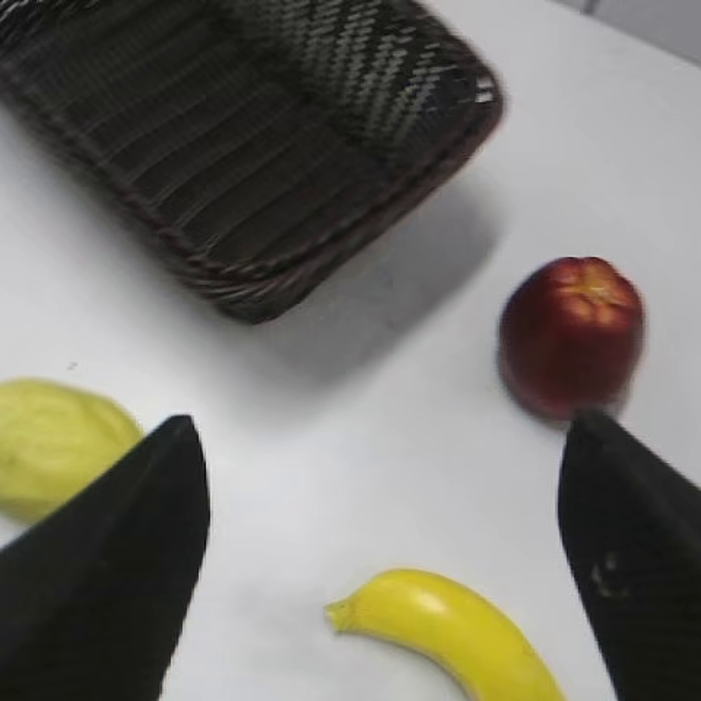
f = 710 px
### How should the jaws travel relative to themselves to get to the black basket at column 263, row 132? Tell me briefly.
Roughly 65 millimetres left, 4 millimetres up and 314 millimetres forward.

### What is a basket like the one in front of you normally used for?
Holding or carrying things

### If the gripper were to line up with the lemon at column 35, row 443, would it shift left or right? Answer in a sentence.
Pretty sure it's left.

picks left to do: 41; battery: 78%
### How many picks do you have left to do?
I have 41 picks left to do.

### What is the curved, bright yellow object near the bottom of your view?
It looks like a banana.

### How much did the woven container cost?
I can't tell its price from the photo.

